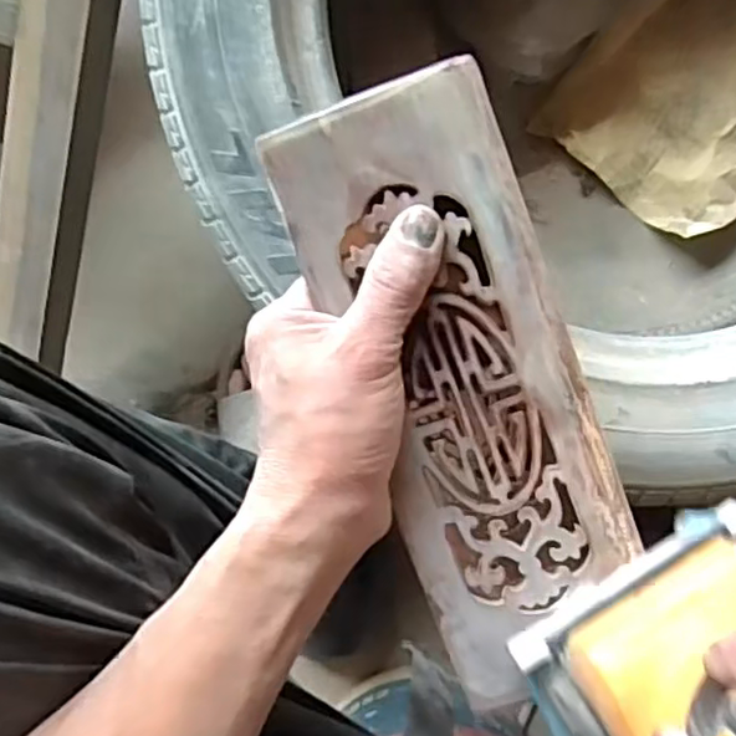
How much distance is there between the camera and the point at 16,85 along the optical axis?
51.2cm

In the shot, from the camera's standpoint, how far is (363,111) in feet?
1.049

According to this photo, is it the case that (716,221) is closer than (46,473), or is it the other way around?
(46,473)

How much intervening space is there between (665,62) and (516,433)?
1.503ft

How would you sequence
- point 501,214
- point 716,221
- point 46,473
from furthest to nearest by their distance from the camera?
1. point 716,221
2. point 501,214
3. point 46,473

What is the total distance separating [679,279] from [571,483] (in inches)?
14.78

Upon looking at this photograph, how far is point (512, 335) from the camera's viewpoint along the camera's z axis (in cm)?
32.3

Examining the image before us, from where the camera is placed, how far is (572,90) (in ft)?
2.067

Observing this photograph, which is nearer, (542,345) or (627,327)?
(542,345)

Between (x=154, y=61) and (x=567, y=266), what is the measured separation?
35.8 centimetres

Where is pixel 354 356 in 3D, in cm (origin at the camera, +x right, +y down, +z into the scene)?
(-0.4, -0.4, 29.8)

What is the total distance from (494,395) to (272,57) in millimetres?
243

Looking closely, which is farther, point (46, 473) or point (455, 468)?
point (455, 468)

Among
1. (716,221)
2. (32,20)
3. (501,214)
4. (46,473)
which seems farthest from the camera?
(716,221)

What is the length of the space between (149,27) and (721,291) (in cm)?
46.7

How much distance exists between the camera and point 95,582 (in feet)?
0.938

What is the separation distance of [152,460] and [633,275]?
0.436m

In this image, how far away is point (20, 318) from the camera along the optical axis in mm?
567

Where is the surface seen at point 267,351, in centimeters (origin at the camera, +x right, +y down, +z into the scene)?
(-3.8, -0.6, 32.0)

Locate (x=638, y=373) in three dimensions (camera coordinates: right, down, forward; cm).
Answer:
(15.9, 0.3, 45.1)

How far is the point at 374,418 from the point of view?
0.976ft

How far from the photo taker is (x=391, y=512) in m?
0.329

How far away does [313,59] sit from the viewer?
0.468m
